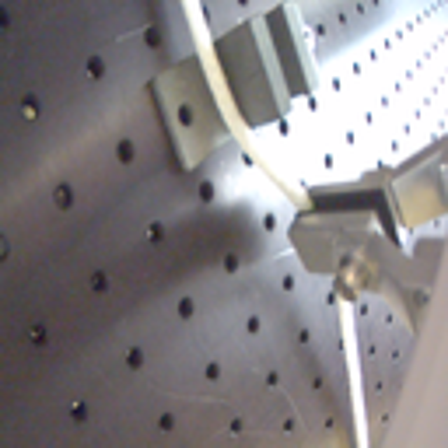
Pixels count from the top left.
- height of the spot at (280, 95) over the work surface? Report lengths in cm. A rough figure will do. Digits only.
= 3
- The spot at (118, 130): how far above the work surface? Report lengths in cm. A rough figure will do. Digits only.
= 0
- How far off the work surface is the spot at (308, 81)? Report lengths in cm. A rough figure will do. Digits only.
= 3
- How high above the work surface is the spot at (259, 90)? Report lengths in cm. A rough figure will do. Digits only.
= 2
